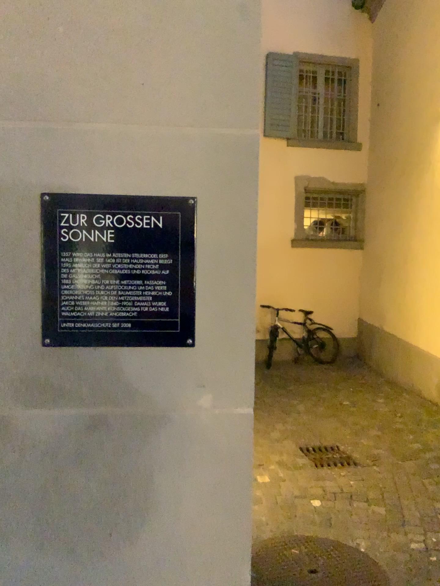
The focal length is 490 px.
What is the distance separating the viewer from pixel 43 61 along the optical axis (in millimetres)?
876

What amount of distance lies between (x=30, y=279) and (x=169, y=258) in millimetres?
258

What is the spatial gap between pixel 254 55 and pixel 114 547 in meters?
0.94

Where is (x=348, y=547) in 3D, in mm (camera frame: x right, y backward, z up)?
(683, -2592, -1378)

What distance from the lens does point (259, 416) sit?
4.95m

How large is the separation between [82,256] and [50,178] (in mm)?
151

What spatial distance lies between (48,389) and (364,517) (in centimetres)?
262

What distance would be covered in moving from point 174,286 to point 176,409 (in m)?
0.23

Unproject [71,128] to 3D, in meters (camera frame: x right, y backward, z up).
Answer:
(-0.27, -0.88, 0.29)

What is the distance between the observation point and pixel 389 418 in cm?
483

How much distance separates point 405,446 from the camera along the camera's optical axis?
408 centimetres

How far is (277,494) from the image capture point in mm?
3203

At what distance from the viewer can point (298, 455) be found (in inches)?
154

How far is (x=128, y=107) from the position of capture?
0.88 m

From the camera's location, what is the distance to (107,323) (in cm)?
90

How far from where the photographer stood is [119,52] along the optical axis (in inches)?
34.5

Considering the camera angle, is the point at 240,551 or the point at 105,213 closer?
the point at 105,213

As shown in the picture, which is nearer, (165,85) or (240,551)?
(165,85)

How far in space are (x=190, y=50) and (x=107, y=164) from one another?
0.25 meters

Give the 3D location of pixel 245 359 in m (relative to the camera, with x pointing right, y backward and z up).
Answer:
(0.05, -0.90, -0.13)
